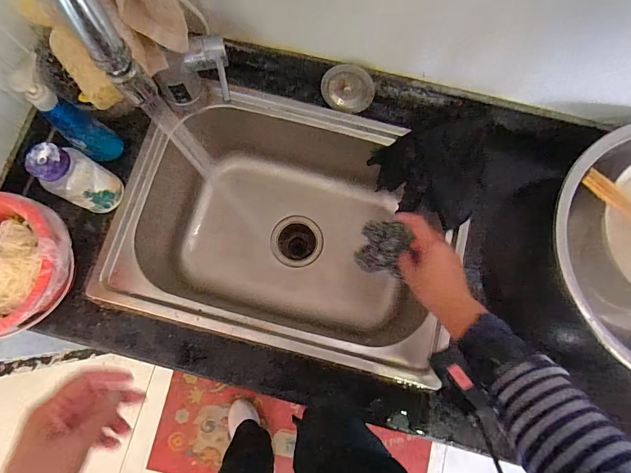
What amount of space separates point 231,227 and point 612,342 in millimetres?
645

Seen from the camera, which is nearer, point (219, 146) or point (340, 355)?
point (340, 355)

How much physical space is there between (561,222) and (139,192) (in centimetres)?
60.4

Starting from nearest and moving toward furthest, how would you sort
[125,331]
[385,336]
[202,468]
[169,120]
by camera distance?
1. [125,331]
2. [169,120]
3. [385,336]
4. [202,468]

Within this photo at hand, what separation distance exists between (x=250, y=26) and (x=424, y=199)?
391 mm

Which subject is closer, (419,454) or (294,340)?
(294,340)

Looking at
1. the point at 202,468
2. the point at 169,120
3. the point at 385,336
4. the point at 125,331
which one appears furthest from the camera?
the point at 202,468

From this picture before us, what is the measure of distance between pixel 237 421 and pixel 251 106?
981 mm

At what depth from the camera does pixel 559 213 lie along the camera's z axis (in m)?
0.458

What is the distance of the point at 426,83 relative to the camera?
0.558m

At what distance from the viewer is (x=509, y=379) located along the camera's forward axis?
0.364 meters

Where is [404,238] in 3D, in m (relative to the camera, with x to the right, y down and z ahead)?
(0.131, 0.004, 0.532)

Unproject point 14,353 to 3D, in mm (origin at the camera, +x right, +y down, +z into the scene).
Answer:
(-571, 222, 684)

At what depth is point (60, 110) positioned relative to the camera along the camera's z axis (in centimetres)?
47.5

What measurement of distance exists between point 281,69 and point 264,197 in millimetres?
263

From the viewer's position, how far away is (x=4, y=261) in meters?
0.454

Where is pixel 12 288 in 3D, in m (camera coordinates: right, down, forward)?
(-0.387, 0.066, 0.460)

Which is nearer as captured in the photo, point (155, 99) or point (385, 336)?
point (155, 99)

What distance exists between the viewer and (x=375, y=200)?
2.512ft

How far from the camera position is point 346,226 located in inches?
30.49

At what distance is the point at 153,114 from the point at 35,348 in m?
0.549

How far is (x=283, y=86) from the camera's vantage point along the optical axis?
0.629m

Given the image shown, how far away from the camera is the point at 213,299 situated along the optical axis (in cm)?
74.0
